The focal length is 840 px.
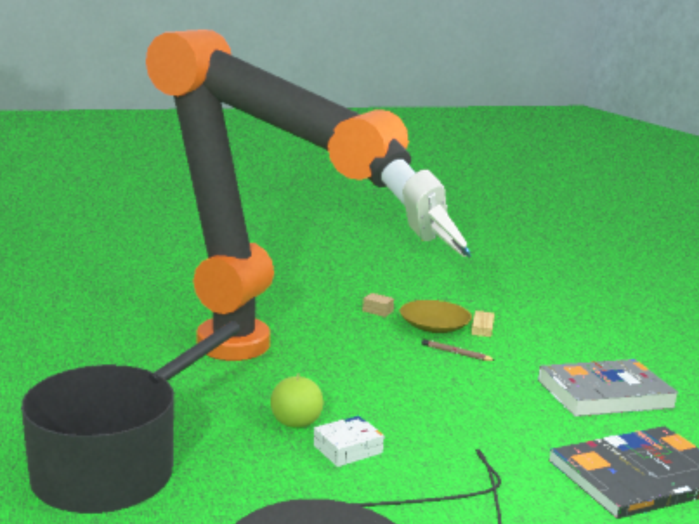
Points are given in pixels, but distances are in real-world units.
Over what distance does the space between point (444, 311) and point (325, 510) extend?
2.453 feet

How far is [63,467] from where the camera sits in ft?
3.427

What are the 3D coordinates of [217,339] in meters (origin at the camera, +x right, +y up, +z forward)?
(-0.202, -0.118, 1.278)

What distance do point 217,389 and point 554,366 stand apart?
0.590 metres

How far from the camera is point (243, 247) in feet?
4.872

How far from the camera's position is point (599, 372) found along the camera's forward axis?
1492 millimetres

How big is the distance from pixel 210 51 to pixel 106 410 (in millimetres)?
611

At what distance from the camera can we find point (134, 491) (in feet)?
3.550

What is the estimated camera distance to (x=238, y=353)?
1.500 meters

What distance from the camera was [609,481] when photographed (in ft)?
3.892

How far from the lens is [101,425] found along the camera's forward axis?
48.70 inches

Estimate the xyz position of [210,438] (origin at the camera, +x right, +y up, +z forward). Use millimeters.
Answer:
(-210, -265, 1258)

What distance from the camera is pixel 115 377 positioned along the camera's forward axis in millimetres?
1217

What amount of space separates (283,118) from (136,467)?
2.076 ft

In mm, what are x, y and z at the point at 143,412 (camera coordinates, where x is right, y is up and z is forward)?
(-304, -221, 1225)

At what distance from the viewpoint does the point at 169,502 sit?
110.2cm
